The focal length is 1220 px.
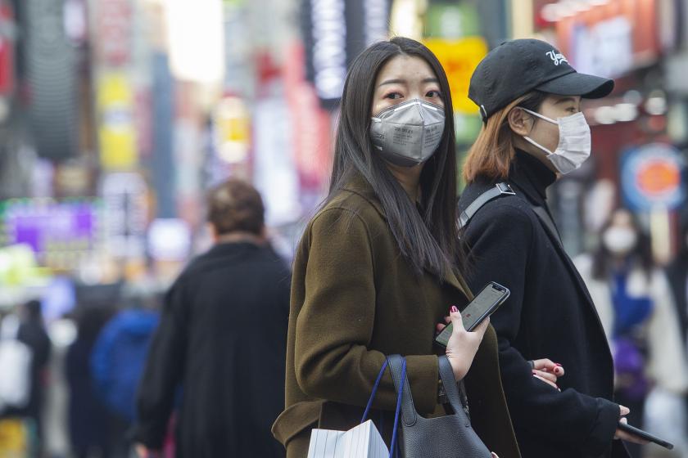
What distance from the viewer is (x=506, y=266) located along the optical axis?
3.67 metres

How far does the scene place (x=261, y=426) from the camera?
237 inches

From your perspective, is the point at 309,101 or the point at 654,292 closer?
the point at 654,292

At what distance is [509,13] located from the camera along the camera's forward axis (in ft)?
52.6

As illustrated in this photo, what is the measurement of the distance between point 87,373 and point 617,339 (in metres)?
6.68

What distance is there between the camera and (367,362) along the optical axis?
305 cm

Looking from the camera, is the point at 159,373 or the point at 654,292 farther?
the point at 654,292

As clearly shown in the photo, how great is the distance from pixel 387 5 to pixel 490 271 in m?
13.2

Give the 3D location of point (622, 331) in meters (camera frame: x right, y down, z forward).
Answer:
(1.94, 0.72, 8.52)

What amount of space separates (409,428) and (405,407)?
2.1 inches

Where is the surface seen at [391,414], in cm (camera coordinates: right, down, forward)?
(12, 47, 311)

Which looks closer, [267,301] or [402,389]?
[402,389]

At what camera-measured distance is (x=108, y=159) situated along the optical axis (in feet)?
190

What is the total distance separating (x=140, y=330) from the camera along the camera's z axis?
10688mm

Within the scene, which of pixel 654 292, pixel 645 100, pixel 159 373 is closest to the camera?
pixel 159 373

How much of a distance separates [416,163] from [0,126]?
5200cm

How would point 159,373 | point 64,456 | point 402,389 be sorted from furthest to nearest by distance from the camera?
point 64,456, point 159,373, point 402,389

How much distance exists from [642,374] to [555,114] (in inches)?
186

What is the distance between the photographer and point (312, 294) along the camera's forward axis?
3113 mm

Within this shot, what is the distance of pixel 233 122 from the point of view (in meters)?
46.4

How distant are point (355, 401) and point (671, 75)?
45.6 feet

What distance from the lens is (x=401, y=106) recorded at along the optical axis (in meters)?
3.30

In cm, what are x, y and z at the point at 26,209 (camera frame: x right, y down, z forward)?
(-1027, -62, 3959)
